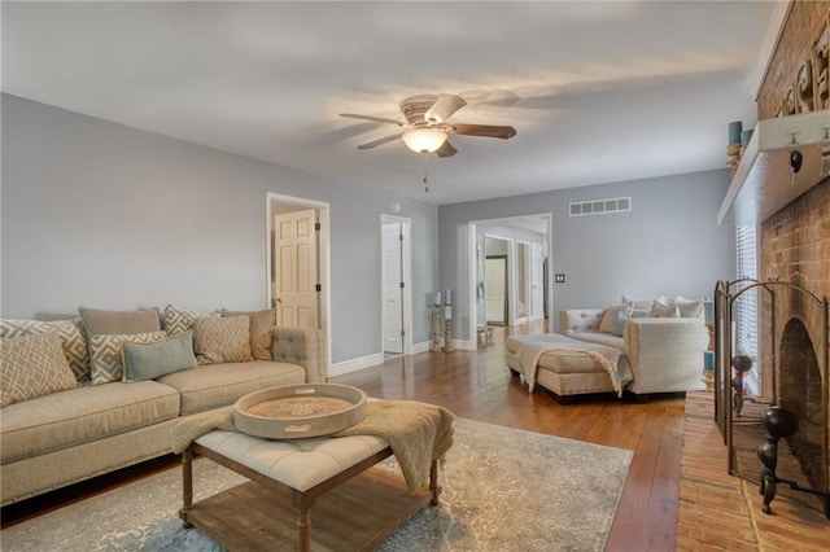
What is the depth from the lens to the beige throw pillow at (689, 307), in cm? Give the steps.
Edge pixels: (674, 305), (704, 306)
True size parallel to the image plane: about 31.1 cm
Size in pixels = sqrt((704 - 674)^2 + (306 - 305)^2) = 30 px
Focal length: about 420 px
Distance from the camera = focal length * true size / size in pixels = 420 * 31.1 / 30 = 435.4 cm
